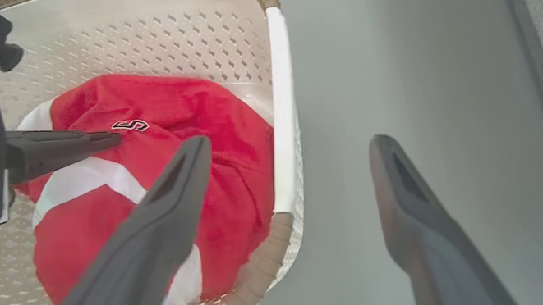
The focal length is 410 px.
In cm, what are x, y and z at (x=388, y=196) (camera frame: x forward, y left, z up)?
(9.3, -2.7, -1.0)

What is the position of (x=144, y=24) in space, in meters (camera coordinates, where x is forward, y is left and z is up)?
(0.316, 0.097, 0.099)

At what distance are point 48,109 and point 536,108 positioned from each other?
426 millimetres

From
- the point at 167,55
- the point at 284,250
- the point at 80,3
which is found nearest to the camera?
the point at 284,250

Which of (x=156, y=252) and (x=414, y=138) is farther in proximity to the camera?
(x=414, y=138)

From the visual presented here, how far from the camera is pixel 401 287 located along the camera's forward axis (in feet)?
1.002

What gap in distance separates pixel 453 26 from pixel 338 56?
10.6cm

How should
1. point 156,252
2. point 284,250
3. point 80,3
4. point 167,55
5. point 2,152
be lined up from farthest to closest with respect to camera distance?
point 167,55
point 80,3
point 2,152
point 284,250
point 156,252

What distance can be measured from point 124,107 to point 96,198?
0.277 feet

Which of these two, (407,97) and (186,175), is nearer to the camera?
(186,175)

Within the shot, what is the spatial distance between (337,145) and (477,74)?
134 mm

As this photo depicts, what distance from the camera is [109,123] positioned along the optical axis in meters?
0.351

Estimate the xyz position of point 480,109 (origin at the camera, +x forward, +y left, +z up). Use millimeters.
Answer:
(321, -173, 36)

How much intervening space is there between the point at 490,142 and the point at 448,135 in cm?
3.2

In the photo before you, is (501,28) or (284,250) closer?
(284,250)

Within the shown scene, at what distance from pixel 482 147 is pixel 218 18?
0.751ft

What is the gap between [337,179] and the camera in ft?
1.118

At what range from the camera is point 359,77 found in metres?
0.362

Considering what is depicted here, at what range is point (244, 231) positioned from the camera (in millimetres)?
299

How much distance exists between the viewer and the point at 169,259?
83 mm

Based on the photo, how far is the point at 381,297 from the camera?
0.307m

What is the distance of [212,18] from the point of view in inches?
11.87

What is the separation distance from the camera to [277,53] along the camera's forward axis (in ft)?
0.657
